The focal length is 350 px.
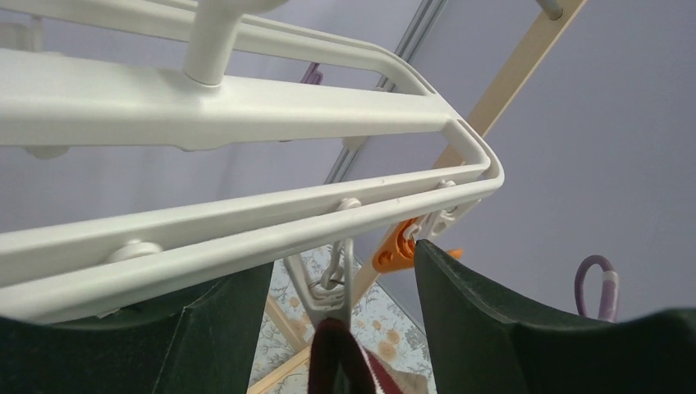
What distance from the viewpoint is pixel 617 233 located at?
0.57 m

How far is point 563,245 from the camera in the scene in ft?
2.03

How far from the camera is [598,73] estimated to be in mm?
554

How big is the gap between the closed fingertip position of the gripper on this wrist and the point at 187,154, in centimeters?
47.9

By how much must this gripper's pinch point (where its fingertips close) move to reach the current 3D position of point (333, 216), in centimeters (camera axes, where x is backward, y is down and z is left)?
(3.7, -1.4, 0.3)

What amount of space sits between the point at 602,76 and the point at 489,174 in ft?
1.71

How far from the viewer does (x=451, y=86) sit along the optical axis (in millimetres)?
701

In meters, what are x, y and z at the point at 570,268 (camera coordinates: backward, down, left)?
(-0.619, 0.119, -0.390)

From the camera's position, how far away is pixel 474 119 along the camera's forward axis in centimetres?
35.0

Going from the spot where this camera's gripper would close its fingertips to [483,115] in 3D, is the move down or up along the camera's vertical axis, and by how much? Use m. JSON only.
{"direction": "up", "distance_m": 0.103}

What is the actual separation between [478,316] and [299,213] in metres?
0.06

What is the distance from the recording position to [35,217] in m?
0.45

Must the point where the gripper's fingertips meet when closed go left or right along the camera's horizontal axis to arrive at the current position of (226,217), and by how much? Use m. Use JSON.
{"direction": "left", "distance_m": 0.030}

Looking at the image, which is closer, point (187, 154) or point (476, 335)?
point (476, 335)

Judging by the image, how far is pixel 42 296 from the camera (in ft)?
0.21

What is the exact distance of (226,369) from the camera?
3.68 inches

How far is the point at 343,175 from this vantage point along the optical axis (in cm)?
89.8

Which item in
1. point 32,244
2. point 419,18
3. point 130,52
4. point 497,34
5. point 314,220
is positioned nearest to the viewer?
point 32,244

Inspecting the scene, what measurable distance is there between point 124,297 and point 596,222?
689 millimetres

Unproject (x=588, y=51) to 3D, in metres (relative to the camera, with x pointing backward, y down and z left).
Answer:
(-0.558, -0.239, -0.383)

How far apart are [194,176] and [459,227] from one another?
51.9 cm

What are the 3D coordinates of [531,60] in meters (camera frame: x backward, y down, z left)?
(-0.313, -0.126, -0.163)

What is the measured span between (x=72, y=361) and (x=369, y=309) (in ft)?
2.35

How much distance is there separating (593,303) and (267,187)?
65.4 centimetres

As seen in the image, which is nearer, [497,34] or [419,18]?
[497,34]

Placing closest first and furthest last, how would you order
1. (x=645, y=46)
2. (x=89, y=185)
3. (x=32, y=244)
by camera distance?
(x=32, y=244)
(x=89, y=185)
(x=645, y=46)
